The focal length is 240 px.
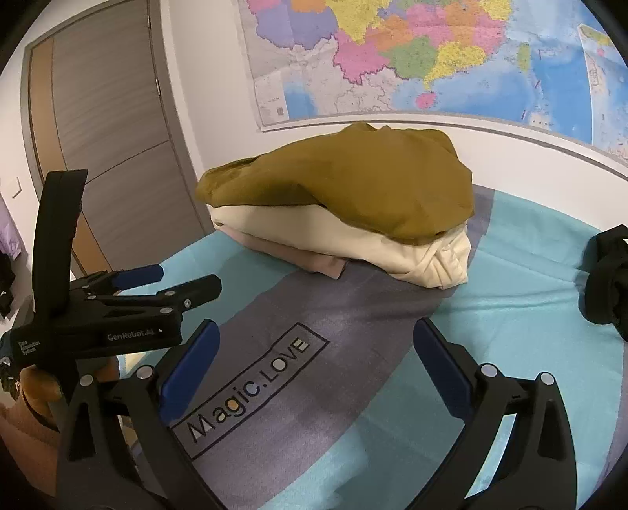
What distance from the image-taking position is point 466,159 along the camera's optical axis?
0.989ft

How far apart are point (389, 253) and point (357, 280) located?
58mm

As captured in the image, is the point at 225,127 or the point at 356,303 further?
the point at 225,127

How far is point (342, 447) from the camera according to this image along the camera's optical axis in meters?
0.111

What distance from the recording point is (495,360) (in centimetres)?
12.8

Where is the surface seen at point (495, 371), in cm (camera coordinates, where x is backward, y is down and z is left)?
(-6.1, 4.1, -6.4)

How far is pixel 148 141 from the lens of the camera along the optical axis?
0.952m

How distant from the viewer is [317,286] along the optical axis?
9.48 inches

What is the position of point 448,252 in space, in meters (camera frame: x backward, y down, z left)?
(-0.174, -0.001, -0.106)

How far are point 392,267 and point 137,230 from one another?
1.336 meters

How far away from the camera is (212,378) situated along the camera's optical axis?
161 millimetres

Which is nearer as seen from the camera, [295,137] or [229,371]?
[229,371]

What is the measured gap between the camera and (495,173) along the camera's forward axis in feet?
0.914

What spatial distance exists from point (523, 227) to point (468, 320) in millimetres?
210

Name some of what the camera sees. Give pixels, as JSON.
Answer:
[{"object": "door", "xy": [113, 157]}]

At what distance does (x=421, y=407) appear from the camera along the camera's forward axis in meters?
0.122

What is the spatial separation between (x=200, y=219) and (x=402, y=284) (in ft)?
4.338

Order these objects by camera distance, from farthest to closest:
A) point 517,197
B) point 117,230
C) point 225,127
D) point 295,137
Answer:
point 117,230, point 225,127, point 295,137, point 517,197
